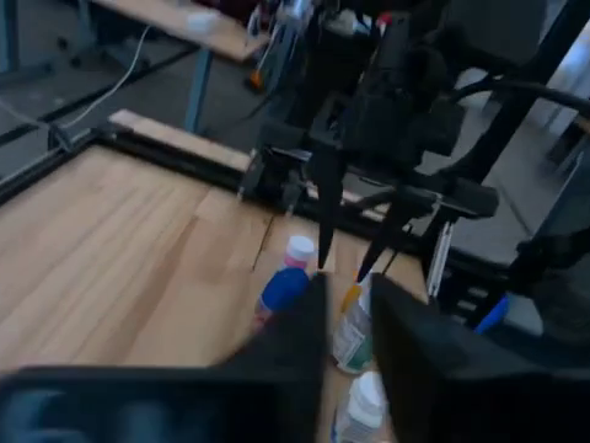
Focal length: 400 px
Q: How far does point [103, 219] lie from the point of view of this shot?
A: Depth: 66.2 cm.
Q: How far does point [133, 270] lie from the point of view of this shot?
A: Depth: 59.5 cm.
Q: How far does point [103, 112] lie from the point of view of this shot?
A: Depth: 284.0 cm.
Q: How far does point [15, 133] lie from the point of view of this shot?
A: Depth: 233.4 cm.
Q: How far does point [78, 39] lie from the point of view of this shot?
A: Depth: 373.2 cm.
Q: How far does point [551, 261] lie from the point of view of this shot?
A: Depth: 83.3 cm.
